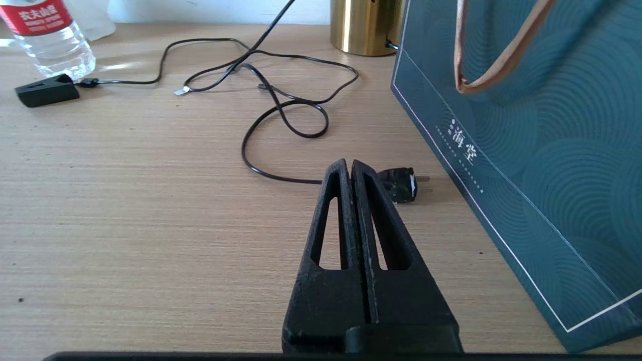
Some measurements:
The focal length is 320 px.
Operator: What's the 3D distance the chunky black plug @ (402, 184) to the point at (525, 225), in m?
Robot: Best guess: 0.096 meters.
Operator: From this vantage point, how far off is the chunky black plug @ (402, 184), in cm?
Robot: Roughly 28.1 centimeters from the viewpoint.
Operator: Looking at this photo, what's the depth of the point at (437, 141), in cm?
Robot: I'd say 31.8 centimeters.
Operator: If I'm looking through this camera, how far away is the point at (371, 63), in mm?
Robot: It's about 455 millimeters away.
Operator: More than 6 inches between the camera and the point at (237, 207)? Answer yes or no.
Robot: Yes
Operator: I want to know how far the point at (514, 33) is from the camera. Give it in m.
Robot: 0.192 meters from the camera.
